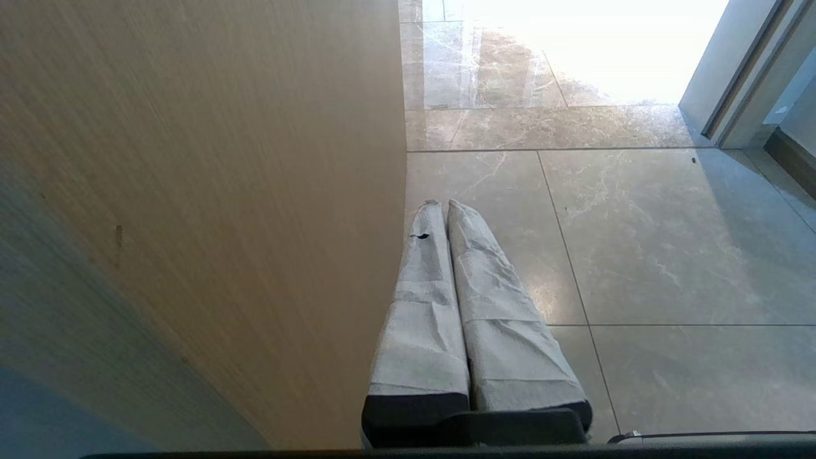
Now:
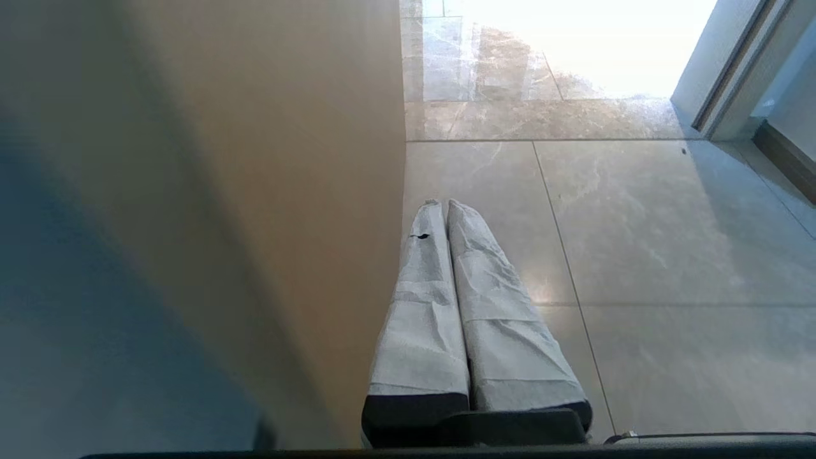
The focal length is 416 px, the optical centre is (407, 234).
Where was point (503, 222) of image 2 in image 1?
[508, 237]
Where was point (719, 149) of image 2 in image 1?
[730, 158]
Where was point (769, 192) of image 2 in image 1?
[784, 203]
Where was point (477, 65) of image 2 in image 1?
[479, 72]
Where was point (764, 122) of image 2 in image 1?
[777, 130]
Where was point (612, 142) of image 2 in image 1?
[620, 151]
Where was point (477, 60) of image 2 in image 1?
[478, 66]
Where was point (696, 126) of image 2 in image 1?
[706, 134]
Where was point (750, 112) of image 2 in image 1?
[762, 119]
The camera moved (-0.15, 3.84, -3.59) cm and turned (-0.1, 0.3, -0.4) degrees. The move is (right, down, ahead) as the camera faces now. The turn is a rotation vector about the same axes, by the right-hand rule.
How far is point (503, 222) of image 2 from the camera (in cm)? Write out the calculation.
In image 1: (508, 237)
Lens distortion: small
Without the rotation = (508, 237) rotated by (0.1, -0.3, 0.4) degrees = (506, 237)
Shift in y = 237 - 222 = 15 px
Pixels from centre = 237 - 234 = 3 px
Depth = (focal length × move down - pixels from centre × move ahead) / shift = (416 × 3.84 - 3 × (-3.59)) / 15 = (1597.44 - (-10.77)) / 15 = 1608.21 / 15 = 107.2 cm
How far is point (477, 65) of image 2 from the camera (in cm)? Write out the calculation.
In image 1: (479, 72)
Lens distortion: small
Without the rotation = (479, 72) rotated by (0.1, -0.3, 0.4) degrees = (478, 72)
Shift in y = 72 - 65 = 7 px, too small to triangulate
Depth by eye ≈ 167.3 cm
